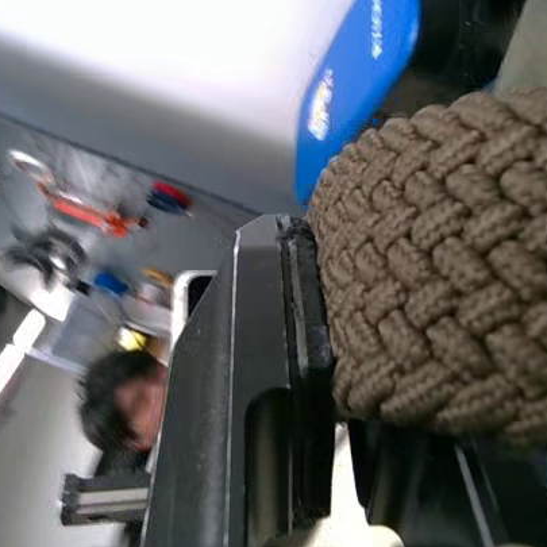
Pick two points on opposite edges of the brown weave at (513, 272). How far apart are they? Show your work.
Real size ≈ 3.9 cm
Edge pixels: (513, 93), (513, 443)
Size in the image = 443 - 93 = 350 px
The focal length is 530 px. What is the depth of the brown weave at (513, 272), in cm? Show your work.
Depth = focal length · real size / size in the image = 530 · 3.9 / 350 = 5.9 cm
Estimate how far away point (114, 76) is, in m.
0.926
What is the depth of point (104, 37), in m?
0.865
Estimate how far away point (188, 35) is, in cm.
82.4
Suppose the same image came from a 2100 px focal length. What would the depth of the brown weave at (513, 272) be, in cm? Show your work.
Depth = focal length · real size / size in the image = 2100 · 3.9 / 350 = 23.4 cm
